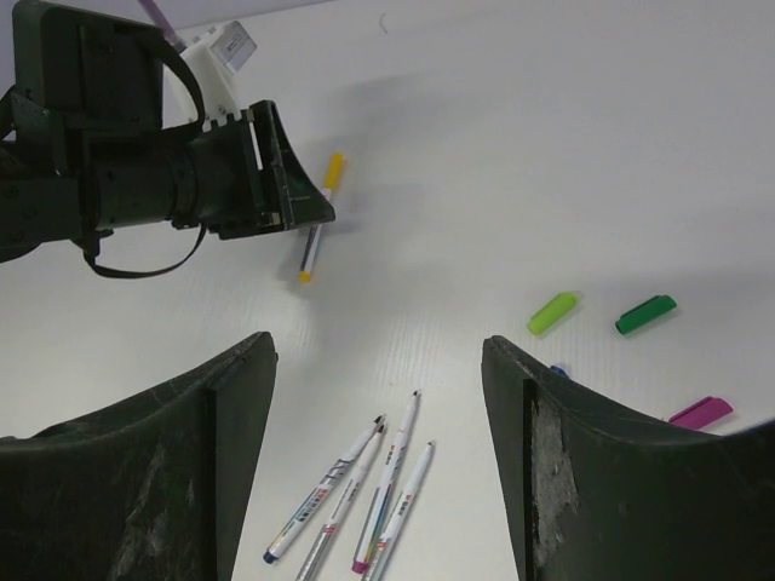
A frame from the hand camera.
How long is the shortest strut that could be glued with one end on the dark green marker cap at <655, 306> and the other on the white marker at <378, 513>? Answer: 5.9 inches
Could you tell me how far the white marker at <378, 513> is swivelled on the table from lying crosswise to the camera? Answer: 70 deg
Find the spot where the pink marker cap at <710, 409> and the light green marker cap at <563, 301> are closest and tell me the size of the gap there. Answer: 3.8 inches
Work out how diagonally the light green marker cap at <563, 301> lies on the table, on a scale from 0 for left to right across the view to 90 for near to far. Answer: 37 deg
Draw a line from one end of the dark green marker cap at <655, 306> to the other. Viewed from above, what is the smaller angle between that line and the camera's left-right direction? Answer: 22 deg
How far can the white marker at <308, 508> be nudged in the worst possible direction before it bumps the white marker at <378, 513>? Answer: 0.5 inches
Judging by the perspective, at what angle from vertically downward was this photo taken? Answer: 30 deg
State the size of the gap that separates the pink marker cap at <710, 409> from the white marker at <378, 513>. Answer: 6.6 inches
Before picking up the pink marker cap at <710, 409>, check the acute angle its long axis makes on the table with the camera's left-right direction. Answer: 24 deg
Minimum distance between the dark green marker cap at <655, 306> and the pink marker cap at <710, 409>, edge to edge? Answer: 2.3 inches
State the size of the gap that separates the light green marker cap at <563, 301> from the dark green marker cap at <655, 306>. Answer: 1.2 inches
